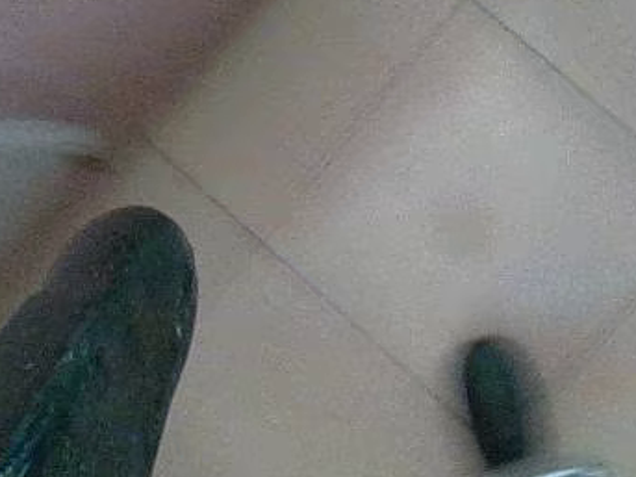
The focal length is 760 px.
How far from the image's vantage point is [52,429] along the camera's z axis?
6.5 centimetres

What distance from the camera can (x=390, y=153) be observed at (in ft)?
2.185

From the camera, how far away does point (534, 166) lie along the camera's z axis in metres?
0.643

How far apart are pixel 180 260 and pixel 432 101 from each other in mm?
584

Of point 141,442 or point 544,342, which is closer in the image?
point 141,442

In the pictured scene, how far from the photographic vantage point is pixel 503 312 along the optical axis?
2.163 feet

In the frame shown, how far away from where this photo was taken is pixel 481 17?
64.4 centimetres

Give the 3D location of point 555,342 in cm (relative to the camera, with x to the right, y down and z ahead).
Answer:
(21.2, 9.3, 65.5)

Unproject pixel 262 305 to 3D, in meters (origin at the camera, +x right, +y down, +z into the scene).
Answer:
(-0.051, 0.062, 0.704)

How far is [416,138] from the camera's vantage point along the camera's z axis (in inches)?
26.01

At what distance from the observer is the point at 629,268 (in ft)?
2.112

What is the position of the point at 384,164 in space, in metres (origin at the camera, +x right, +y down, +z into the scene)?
(0.060, -0.067, 0.668)

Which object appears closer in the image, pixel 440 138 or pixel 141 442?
pixel 141 442

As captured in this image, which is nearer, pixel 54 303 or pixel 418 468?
pixel 54 303

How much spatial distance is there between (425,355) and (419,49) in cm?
27.5

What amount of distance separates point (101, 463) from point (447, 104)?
2.007 feet

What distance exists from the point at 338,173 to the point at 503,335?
0.683ft

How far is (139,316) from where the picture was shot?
0.083m

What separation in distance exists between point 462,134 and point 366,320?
0.189 m

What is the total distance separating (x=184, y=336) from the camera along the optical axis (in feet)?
0.323

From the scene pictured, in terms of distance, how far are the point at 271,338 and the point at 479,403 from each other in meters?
0.199
